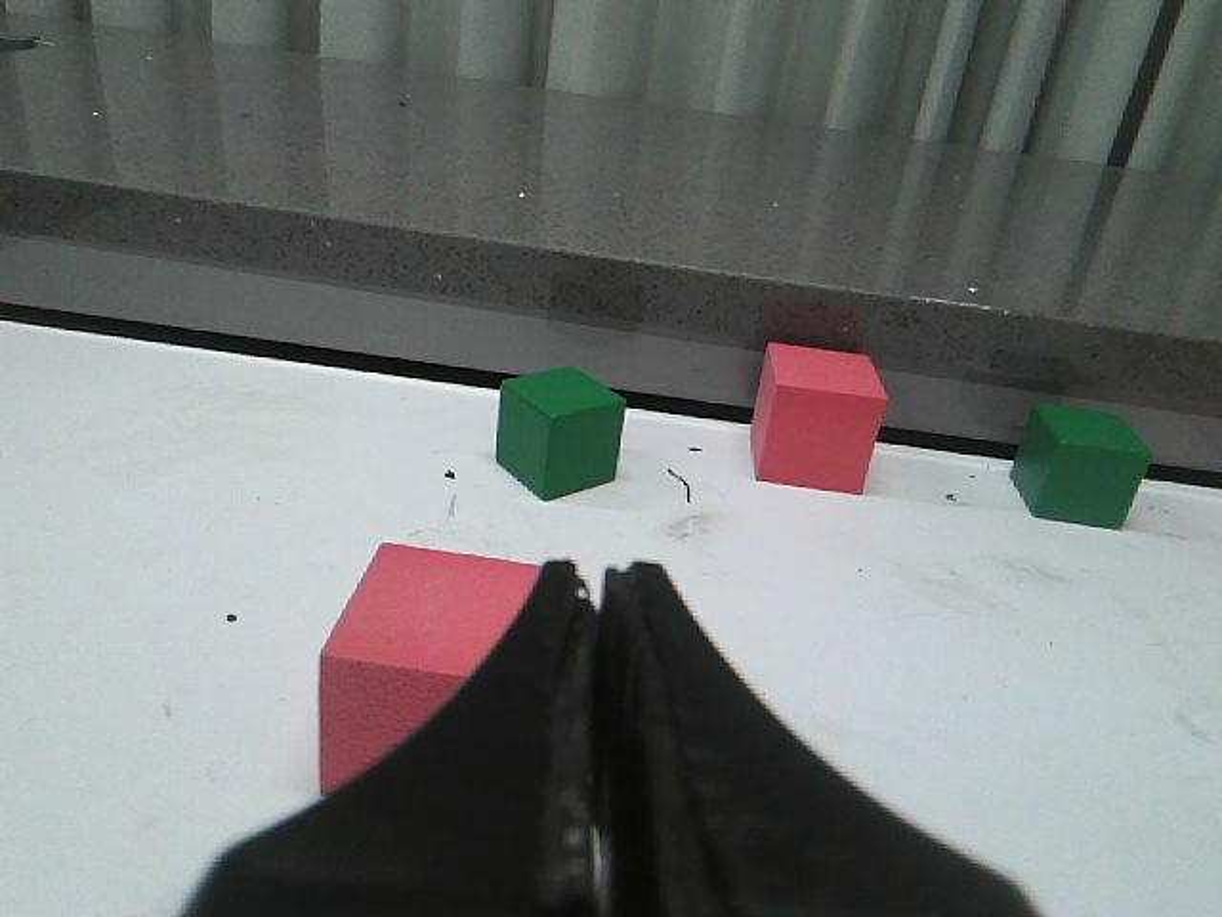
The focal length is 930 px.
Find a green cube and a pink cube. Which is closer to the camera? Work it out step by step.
Green cube: pixel (558, 432), depth ~ 46.3 cm
Pink cube: pixel (422, 652), depth ~ 28.3 cm
Compare the depths: 28.3 < 46.3
Closer to the camera: pink cube
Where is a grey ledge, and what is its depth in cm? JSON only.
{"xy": [575, 230], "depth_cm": 58.6}
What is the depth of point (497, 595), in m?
0.310
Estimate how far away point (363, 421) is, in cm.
53.1
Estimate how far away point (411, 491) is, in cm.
47.3
